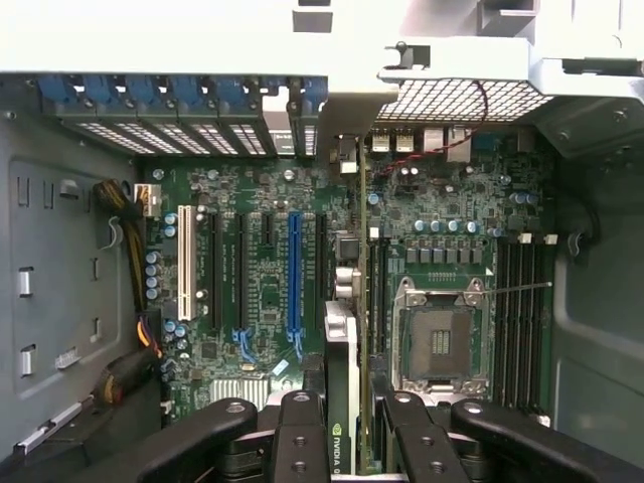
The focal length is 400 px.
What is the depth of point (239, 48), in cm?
15.5
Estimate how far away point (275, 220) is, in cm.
30.4
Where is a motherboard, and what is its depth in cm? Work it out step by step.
Pixel: (256, 242)
Edge pixels: (145, 282), (548, 268)
Apparent size = √((548 − 145)² + (282 − 268)²) = 403 px
Physical size ≈ 31.1 cm
Distance = focal length × physical size ÷ apparent size = 400 × 31.1 ÷ 403 = 30.9 cm
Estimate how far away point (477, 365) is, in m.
0.31
